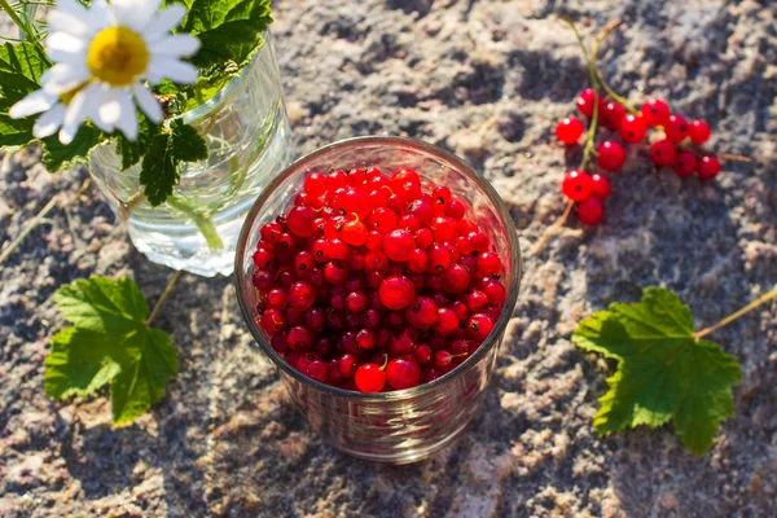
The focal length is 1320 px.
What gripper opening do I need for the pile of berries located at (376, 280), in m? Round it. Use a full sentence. The span of the pile of berries located at (376, 280) from edge to edge is 0.07 metres.
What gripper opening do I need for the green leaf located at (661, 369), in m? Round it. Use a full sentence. The span of the green leaf located at (661, 369) from edge to edge is 0.05 metres.
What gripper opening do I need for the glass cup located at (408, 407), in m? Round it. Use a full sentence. The span of the glass cup located at (408, 407) from edge to edge is 0.08 metres.
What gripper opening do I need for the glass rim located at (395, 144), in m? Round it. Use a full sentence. The span of the glass rim located at (395, 144) from edge to edge is 0.08 metres.
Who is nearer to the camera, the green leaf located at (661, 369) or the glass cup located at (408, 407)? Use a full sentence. Comparing the green leaf located at (661, 369) and the glass cup located at (408, 407), the smaller distance from the camera belongs to the glass cup.
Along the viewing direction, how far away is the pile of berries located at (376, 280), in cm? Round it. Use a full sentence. The distance from the camera to the pile of berries located at (376, 280) is 37 centimetres.
